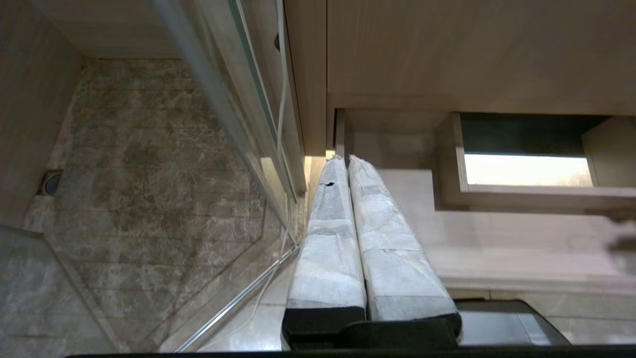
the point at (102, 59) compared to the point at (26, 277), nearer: point at (26, 277)
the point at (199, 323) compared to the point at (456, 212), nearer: point at (456, 212)
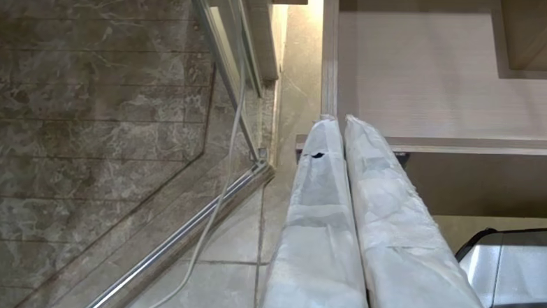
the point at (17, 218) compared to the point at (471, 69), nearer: point at (471, 69)
